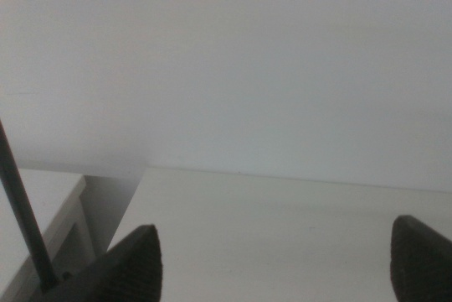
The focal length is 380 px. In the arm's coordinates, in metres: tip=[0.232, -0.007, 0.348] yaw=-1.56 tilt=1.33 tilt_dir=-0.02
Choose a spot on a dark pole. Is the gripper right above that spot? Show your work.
Dark pole: pixel (12, 181)
Going straight down, the gripper lands: below the image
Error right in the image ≈ -0.270 m
Error up in the image ≈ 0.256 m
Image right, in the arm's axes = (cos(yaw), sin(yaw)) = (cos(-1.56), sin(-1.56)) = (0.011, -1.000)
Image up, in the arm's axes = (-sin(yaw), cos(yaw)) = (1.000, 0.011)
Move = error right × image right + error up × image up = -0.270 × (0.011, -1.000) + 0.256 × (1.000, 0.011) = (0.253, 0.273) m
Goal = tip + move = (0.232, -0.007) + (0.253, 0.273) = (0.485, 0.266) m
Distance to move = √(0.253² + 0.273²) = 0.372 m
Lined up (within 0.02 m)? 0.372 ≥ 0.02, so no
